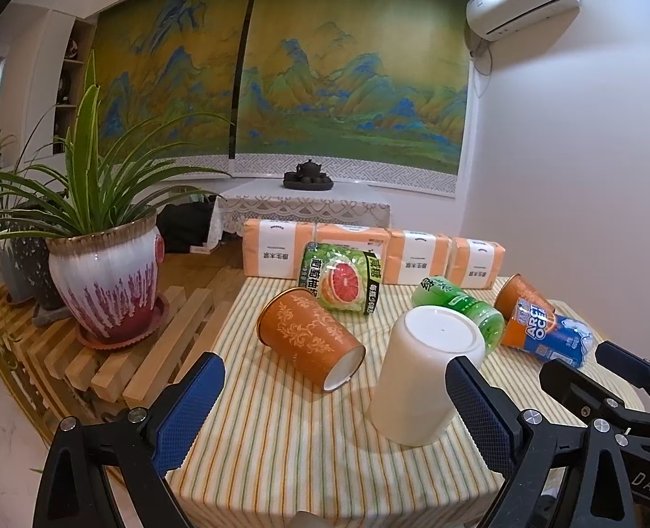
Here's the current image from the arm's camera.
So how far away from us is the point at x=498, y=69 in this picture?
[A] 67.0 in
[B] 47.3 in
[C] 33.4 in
B

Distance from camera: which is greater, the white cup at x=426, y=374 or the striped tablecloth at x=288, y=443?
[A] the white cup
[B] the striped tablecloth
B

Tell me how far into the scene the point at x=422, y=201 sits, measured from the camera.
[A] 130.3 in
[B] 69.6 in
B

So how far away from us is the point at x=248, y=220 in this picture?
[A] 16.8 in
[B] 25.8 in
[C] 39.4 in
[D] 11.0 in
A

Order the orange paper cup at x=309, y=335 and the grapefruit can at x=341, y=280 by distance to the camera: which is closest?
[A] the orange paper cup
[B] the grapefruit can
A

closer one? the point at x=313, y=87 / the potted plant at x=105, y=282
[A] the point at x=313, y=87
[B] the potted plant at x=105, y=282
B

